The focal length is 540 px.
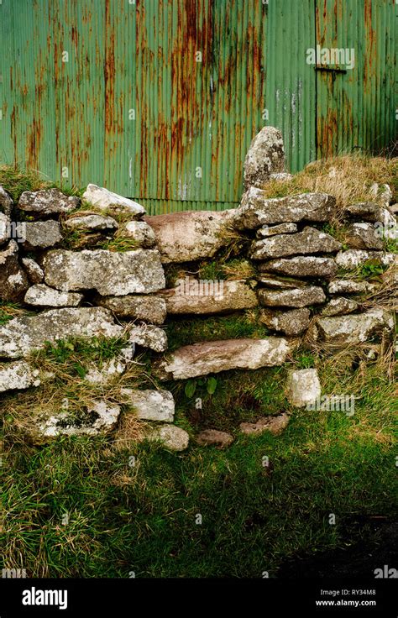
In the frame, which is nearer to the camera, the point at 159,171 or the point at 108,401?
the point at 108,401

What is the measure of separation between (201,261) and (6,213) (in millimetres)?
2154

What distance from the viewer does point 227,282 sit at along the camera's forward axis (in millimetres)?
5895

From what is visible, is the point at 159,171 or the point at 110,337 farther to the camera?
the point at 159,171

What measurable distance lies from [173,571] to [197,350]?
6.93 ft

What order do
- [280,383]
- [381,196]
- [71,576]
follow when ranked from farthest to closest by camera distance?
[381,196]
[280,383]
[71,576]

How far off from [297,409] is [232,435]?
29.4 inches

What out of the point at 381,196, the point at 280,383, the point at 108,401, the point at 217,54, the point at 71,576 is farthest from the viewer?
the point at 217,54

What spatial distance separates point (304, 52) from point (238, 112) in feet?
4.57

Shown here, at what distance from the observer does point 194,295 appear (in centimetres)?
574

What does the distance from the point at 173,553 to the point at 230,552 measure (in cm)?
45

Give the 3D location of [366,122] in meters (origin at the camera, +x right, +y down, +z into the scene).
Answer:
(2.67, -2.98, 8.68)

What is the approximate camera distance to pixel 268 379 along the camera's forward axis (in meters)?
5.64

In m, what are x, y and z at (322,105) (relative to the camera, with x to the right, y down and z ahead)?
(1.90, -3.15, 8.41)

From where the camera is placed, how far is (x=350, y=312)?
19.5ft

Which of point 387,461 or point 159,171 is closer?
point 387,461

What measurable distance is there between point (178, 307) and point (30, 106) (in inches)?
186

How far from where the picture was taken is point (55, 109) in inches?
324

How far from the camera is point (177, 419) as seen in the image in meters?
5.16

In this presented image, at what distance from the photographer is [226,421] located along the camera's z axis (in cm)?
541

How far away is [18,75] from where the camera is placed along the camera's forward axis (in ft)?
27.4

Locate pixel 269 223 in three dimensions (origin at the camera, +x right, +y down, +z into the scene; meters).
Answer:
(0.77, -0.92, 5.88)

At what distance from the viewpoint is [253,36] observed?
26.3ft
